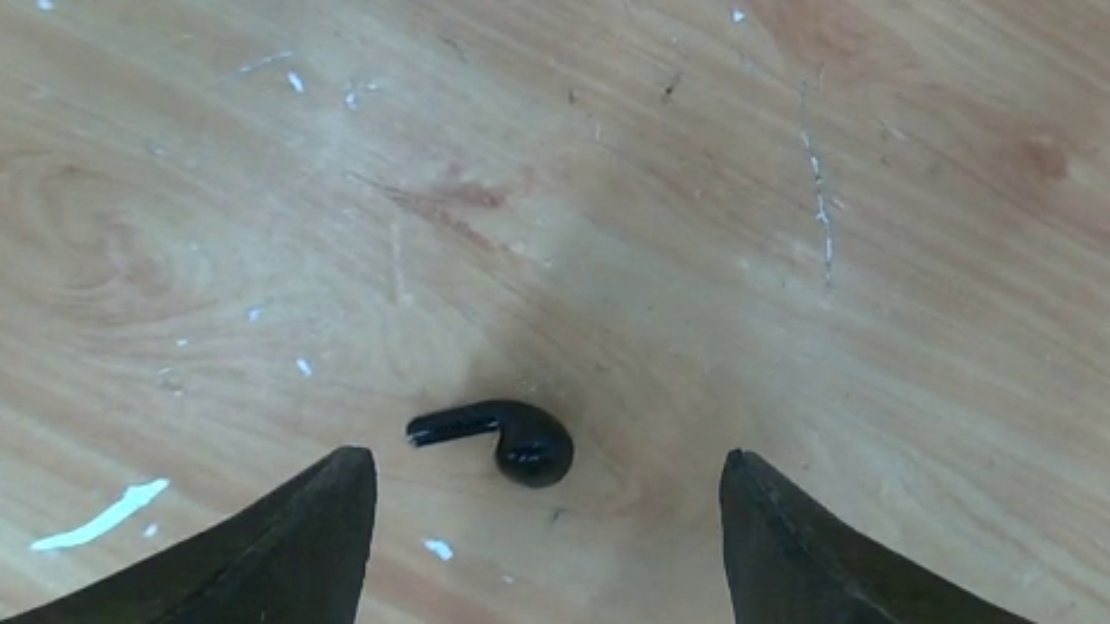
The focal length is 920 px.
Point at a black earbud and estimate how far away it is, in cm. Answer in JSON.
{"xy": [536, 450], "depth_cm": 17.6}
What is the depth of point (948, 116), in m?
0.17
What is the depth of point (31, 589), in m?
0.20
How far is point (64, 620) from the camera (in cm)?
8.1
